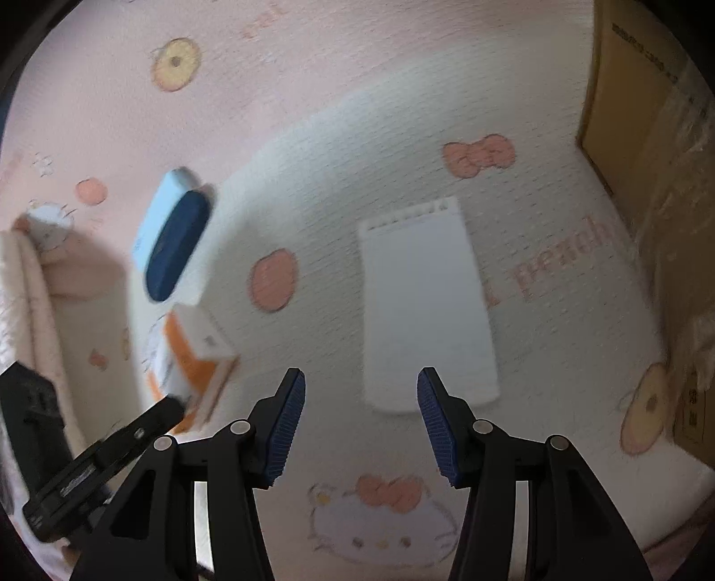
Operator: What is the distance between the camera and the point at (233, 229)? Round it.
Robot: Roughly 10 inches
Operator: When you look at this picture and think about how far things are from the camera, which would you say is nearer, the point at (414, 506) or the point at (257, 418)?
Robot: The point at (257, 418)
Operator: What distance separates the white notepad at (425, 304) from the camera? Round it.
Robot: Roughly 7 inches
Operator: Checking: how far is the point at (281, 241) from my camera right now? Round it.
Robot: Roughly 9 inches
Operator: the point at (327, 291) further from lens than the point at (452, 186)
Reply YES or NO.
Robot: YES
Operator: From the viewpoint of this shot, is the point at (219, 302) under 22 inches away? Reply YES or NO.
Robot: YES
